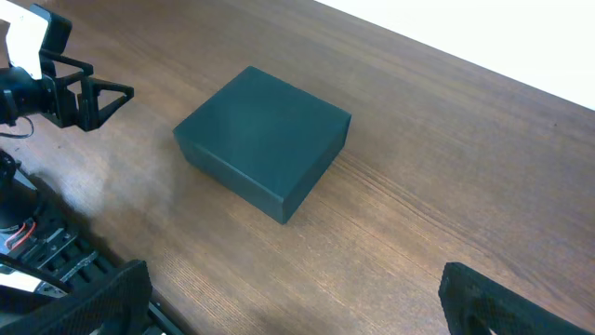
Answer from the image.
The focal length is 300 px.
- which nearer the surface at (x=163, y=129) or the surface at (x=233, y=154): surface at (x=233, y=154)
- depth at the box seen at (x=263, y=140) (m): 0.438
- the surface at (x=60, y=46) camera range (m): 0.359
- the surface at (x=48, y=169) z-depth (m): 0.506
